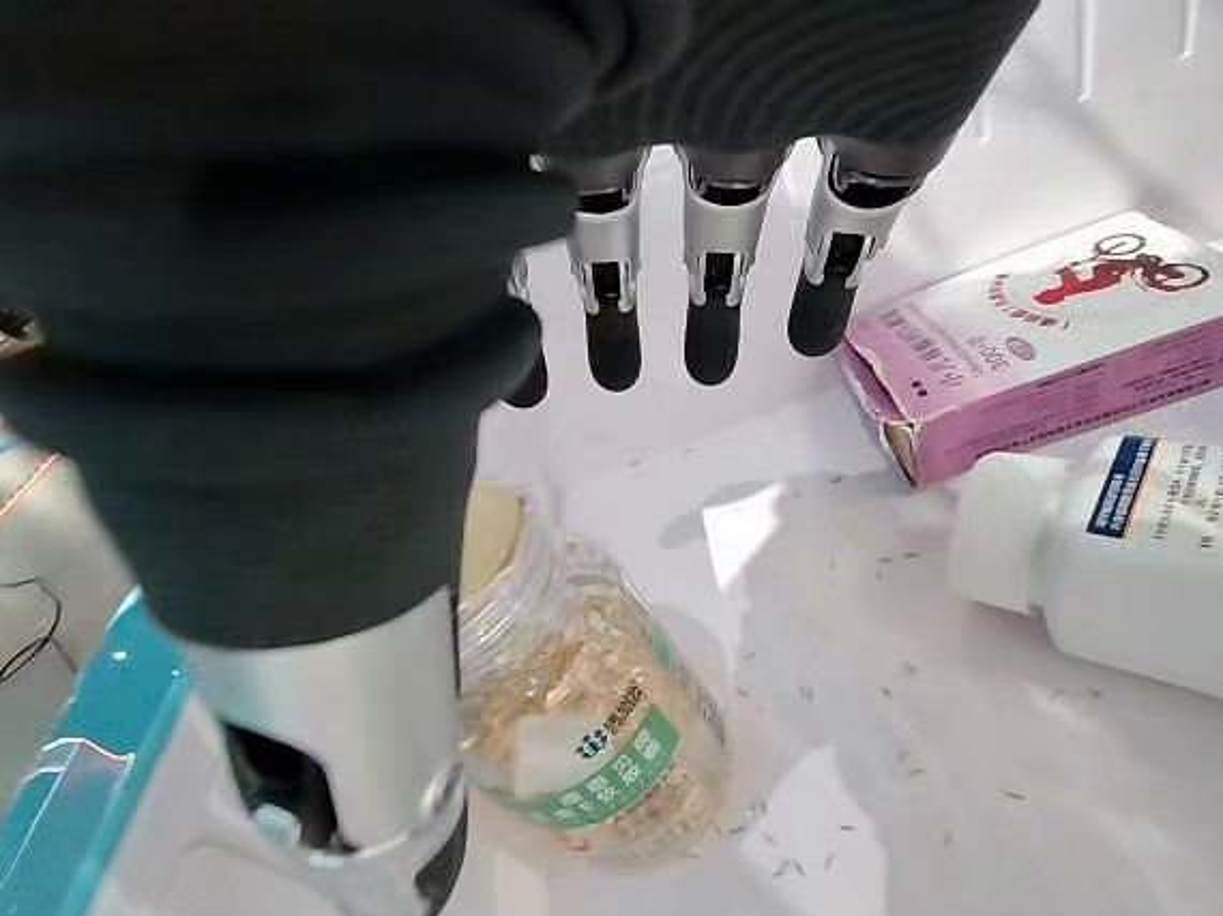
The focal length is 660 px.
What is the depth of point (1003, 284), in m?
0.207
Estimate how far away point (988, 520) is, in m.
0.149
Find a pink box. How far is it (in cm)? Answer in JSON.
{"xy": [1118, 320], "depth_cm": 17.9}
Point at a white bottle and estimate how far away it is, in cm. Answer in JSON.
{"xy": [1194, 567], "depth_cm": 12.2}
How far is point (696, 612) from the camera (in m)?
0.201
